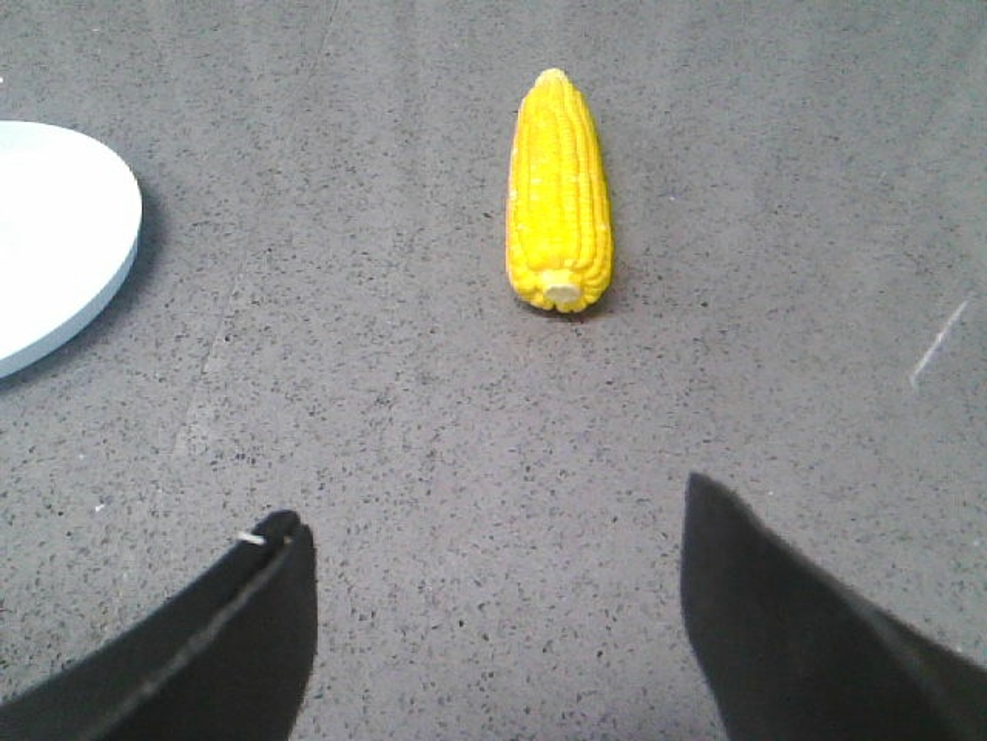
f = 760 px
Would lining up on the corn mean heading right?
yep

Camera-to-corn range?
37 centimeters

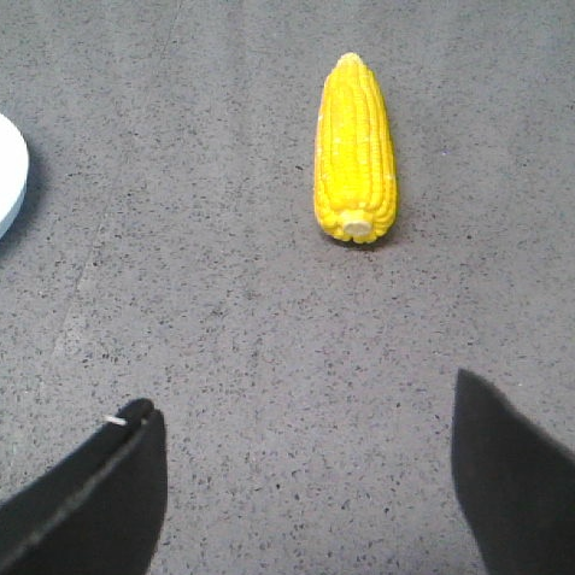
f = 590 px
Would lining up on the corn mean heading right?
yep

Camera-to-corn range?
37 centimeters

